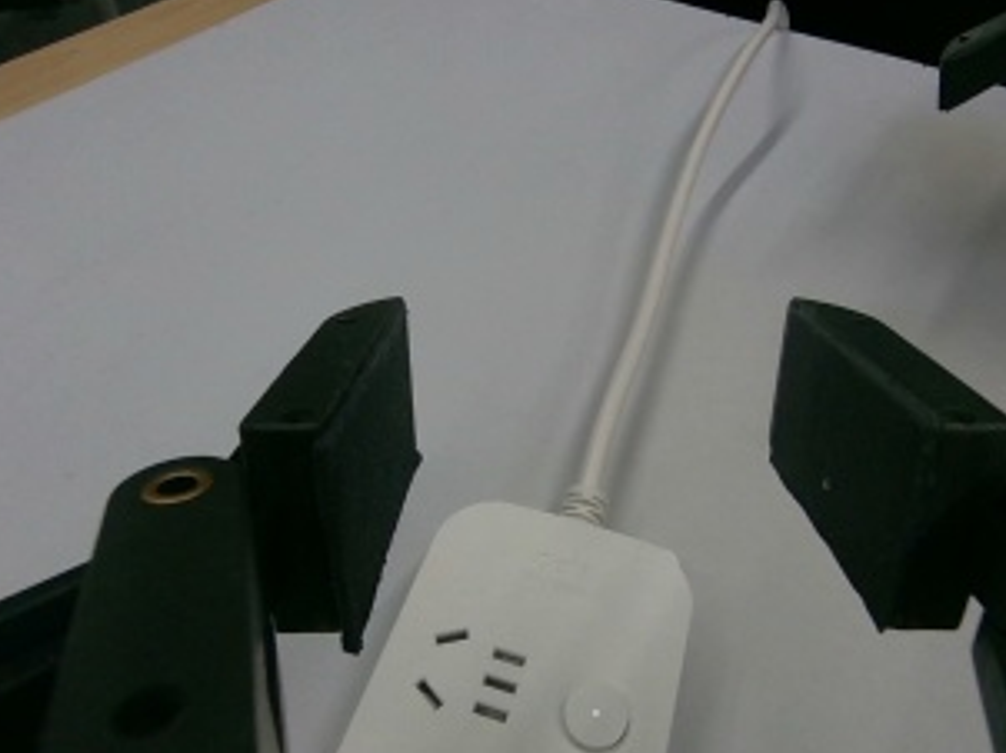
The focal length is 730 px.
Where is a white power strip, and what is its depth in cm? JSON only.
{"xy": [517, 671], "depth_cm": 16.7}
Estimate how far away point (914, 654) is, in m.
0.202
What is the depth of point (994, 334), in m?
0.286
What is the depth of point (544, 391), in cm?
26.2
